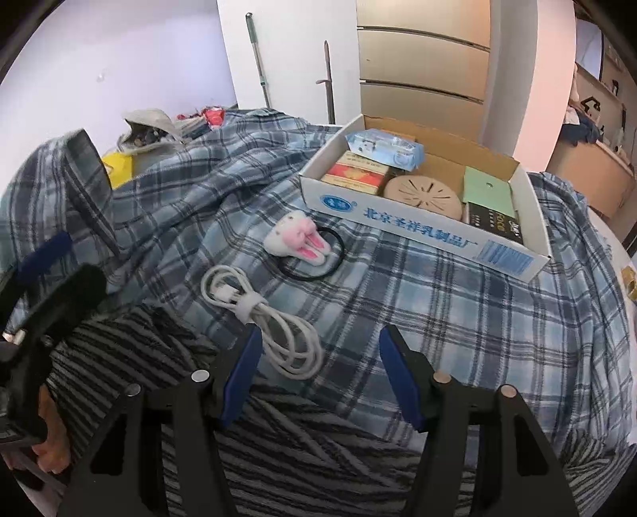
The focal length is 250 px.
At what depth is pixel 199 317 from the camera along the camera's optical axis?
0.562 feet

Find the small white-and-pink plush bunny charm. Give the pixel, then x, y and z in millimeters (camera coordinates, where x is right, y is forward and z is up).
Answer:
(299, 237), at (-14, 189, 22)

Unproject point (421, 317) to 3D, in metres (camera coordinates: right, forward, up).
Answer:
(0.076, 0.165, -0.038)

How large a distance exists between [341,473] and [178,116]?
10.651 ft

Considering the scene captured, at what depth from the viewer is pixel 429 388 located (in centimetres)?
6.8

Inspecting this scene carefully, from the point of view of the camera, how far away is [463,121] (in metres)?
0.756

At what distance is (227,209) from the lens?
0.771 feet

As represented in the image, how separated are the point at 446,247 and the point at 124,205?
13.51 inches

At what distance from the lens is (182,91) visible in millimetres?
2026

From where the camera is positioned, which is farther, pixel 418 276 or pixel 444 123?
pixel 444 123

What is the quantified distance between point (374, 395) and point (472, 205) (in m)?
0.200

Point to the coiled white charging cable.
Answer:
(259, 318)

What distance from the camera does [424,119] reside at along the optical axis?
32.43 inches

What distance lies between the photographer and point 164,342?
0.432 feet

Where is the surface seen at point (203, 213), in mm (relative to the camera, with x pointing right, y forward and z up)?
(-123, 240, 56)

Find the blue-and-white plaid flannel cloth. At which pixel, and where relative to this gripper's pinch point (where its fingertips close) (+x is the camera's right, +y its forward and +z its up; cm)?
(458, 318), offset (10.6, 3.2, -0.4)

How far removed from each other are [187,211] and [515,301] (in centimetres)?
33.0

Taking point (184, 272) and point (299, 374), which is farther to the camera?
point (184, 272)

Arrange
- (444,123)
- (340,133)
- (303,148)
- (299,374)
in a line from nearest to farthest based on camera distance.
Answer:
(299,374) < (340,133) < (303,148) < (444,123)

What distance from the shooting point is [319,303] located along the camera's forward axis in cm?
17.8
